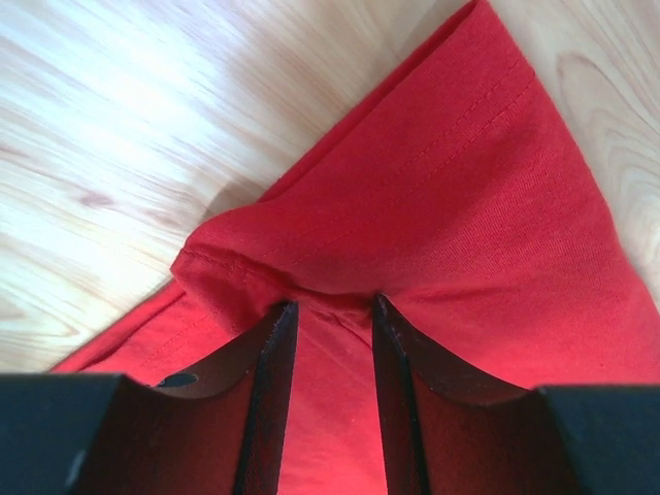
How far is point <578, 164> from where the picture was taken in metres? 0.121m
what is distance of point <199, 355> to the camera
(in metres) 0.165m
Which one's further back, point <91, 321> or point <258, 230>? Point <91, 321>
how far away is point <472, 64> from point <258, 230>
(in metres) 0.077m
Report the depth value at point <65, 357>. (in metres) 0.165m
